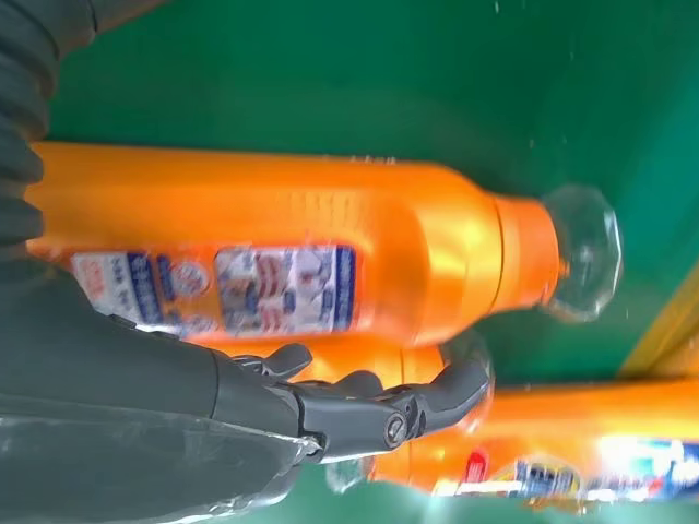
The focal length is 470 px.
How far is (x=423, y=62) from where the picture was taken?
0.204 metres

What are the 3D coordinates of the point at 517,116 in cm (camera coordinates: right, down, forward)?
(7.9, -6.9, 22.0)

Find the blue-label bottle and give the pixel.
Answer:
[602, 441]

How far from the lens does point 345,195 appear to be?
0.202 meters

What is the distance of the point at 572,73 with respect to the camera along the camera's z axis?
0.685 feet

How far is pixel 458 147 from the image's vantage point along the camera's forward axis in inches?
8.97

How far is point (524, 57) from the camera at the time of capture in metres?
0.204

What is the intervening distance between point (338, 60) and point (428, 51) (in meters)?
0.039

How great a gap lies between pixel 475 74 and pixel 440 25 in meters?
0.027

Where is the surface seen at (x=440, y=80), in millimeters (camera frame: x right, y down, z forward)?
(41, -81, 209)

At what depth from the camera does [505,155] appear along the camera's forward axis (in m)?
0.232

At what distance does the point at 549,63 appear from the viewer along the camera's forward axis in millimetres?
206

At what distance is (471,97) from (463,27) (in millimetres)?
30

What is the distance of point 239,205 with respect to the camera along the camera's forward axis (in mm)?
196

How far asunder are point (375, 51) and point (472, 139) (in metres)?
0.062
